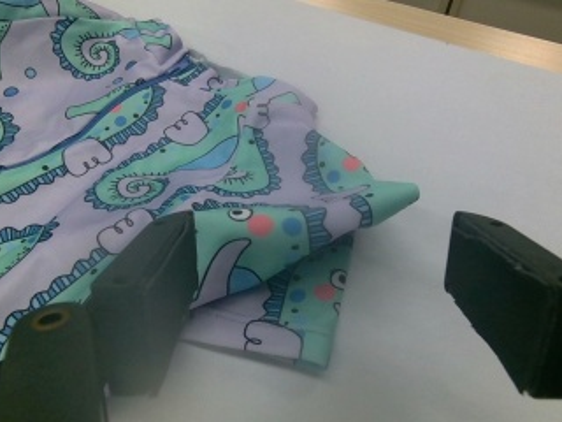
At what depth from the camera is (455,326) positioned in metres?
0.147

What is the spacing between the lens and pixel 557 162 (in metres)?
0.206

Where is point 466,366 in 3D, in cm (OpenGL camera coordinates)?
(6.8, -5.7, -13.7)

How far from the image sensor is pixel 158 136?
206 millimetres

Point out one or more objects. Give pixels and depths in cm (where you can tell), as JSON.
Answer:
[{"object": "sleeve", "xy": [302, 255]}, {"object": "bare counter", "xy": [531, 132], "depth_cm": 22.2}]

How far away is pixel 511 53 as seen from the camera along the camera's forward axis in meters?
0.319

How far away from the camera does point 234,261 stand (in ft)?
0.449

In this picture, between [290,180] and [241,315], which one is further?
[290,180]

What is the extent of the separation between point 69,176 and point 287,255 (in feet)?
0.407

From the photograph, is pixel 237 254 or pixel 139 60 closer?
pixel 237 254

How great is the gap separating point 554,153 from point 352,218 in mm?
150

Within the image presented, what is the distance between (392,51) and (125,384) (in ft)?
0.913

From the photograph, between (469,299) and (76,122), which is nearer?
(469,299)

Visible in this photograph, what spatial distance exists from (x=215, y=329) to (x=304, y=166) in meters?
0.086

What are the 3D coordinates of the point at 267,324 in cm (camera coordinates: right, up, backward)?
(-0.5, -4.2, -14.0)

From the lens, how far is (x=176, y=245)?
0.273 ft

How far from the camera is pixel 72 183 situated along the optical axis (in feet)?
0.617

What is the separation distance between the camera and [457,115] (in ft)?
0.760
